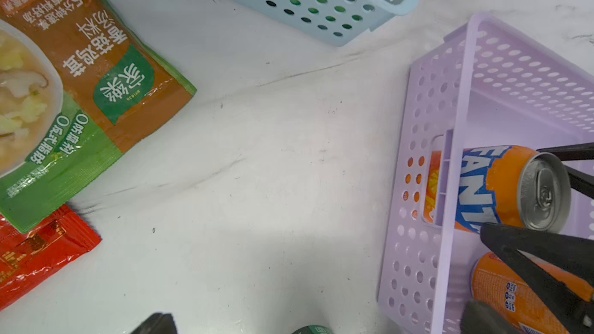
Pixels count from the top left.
The camera's distance to the corner orange can at pixel (514,182) comes out to 7.4 inches.
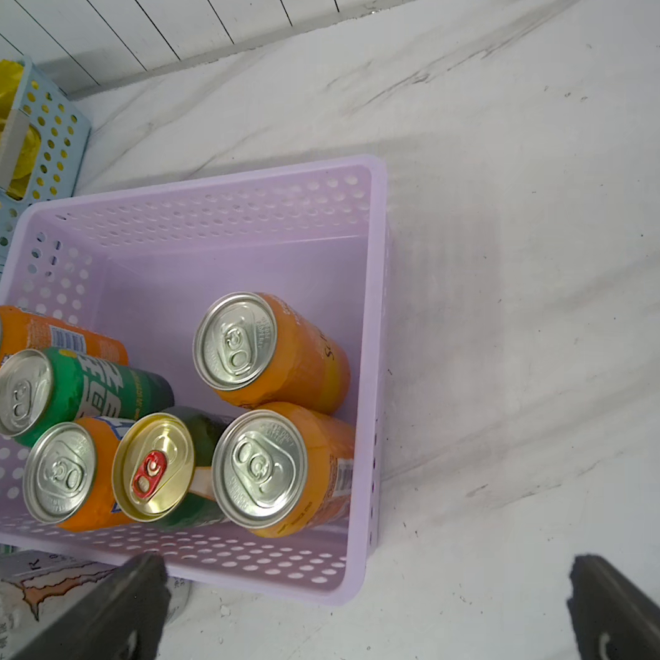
The camera's distance to the orange can at pixel (265,358) comes out to 9.1 inches.
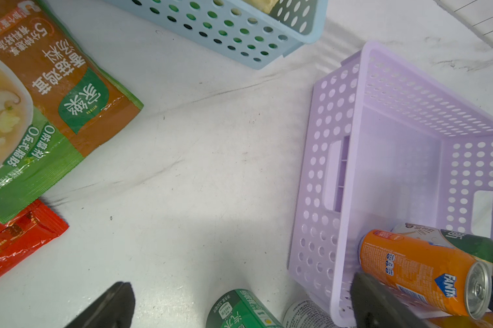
The camera's distance to the soup packet at pixel (13,104) comes out to 6.2 inches.
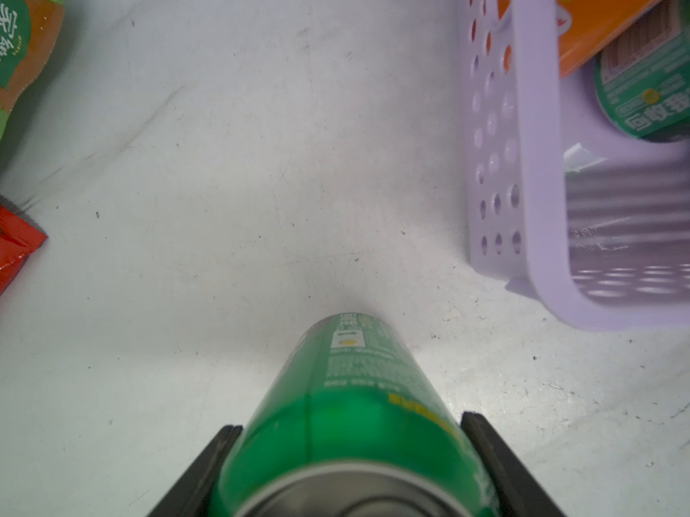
The camera's distance to the lilac basket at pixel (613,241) comes out to 6.0 inches.
